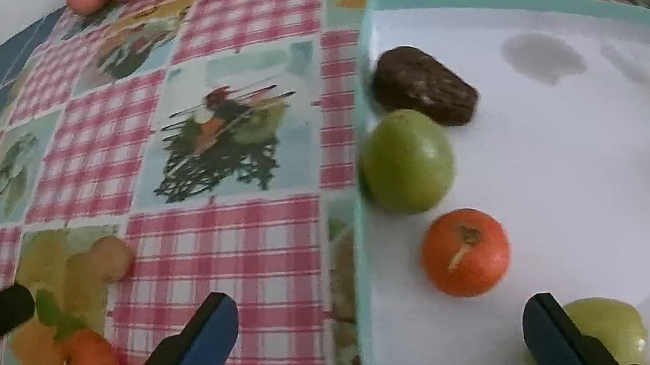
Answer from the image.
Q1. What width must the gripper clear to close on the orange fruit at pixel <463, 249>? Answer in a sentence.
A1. A gripper closing on the orange fruit at pixel <463, 249> needs an opening of about 34 millimeters.

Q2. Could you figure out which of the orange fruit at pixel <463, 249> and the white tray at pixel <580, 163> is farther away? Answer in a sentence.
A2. Checking the orange fruit at pixel <463, 249> against the white tray at pixel <580, 163>, the farther from the camera turns out to be the white tray.

